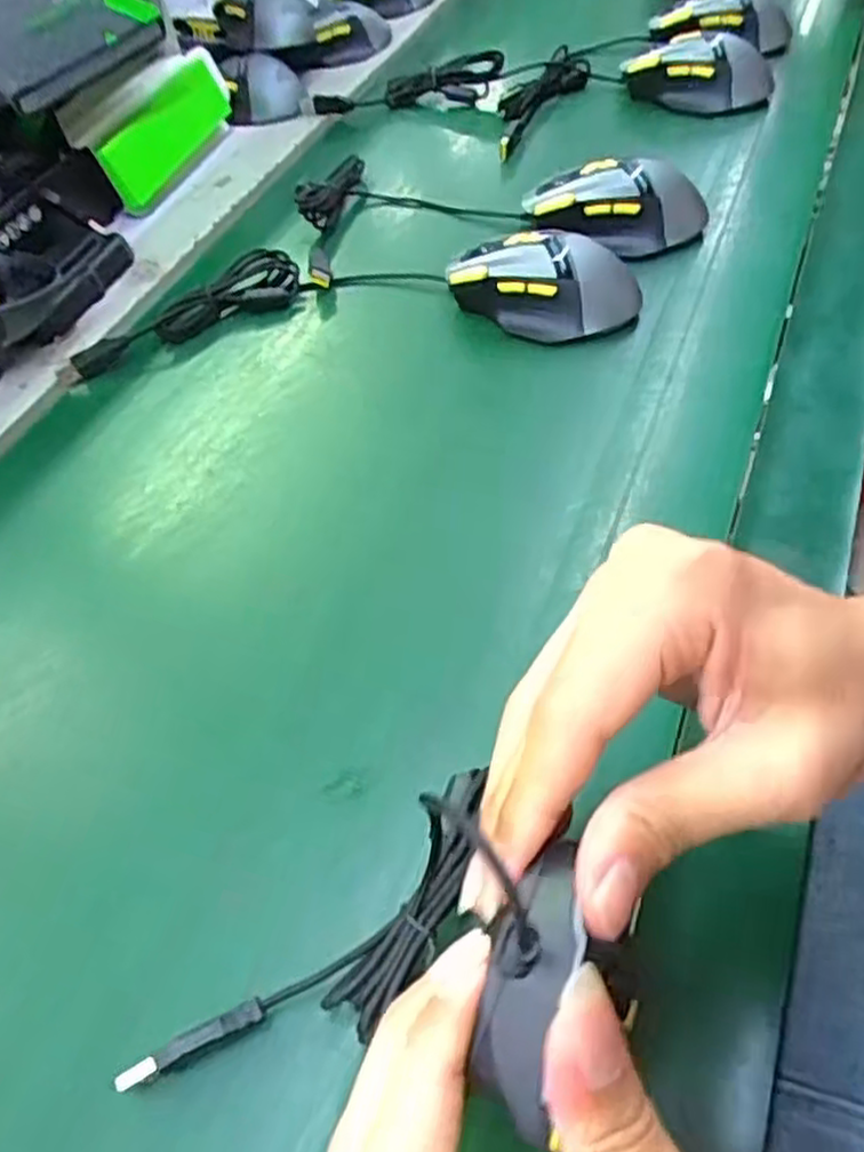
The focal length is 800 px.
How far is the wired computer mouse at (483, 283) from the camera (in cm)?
49.9
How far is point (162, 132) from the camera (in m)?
0.613
